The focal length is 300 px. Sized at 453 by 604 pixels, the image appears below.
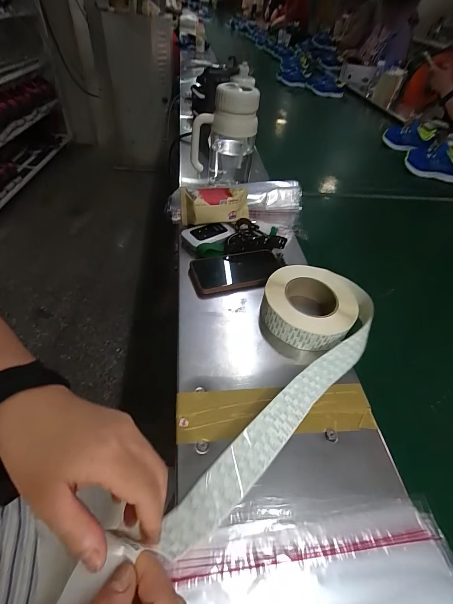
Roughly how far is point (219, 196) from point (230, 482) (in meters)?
0.47

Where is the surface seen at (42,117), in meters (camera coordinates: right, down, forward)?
(-1.171, -1.171, 1.877)

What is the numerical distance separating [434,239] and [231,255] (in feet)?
2.11

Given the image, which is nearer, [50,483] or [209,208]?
[50,483]

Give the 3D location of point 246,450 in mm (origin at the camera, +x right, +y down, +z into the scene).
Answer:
(20, 151, 302)

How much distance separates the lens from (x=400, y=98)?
2.13 m

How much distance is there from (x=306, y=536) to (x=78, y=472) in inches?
8.69

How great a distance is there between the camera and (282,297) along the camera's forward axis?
43.7cm

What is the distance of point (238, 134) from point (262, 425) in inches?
23.70

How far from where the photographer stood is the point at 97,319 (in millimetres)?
1290

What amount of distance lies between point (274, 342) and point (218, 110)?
484mm

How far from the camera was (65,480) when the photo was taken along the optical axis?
0.594 ft

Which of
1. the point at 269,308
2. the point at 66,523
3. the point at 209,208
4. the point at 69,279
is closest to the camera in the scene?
the point at 66,523

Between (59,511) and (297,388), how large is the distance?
0.874ft

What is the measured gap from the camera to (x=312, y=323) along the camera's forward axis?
406 mm

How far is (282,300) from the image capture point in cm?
43.1

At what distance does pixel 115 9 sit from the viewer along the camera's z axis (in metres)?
1.47

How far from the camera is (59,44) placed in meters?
1.73

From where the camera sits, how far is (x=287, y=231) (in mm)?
647

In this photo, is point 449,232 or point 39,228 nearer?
point 449,232

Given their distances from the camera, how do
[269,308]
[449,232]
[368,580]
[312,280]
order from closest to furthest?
[368,580] → [269,308] → [312,280] → [449,232]

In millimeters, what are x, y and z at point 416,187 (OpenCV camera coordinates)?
(716, -431, 1112)

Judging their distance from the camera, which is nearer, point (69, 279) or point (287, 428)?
point (287, 428)
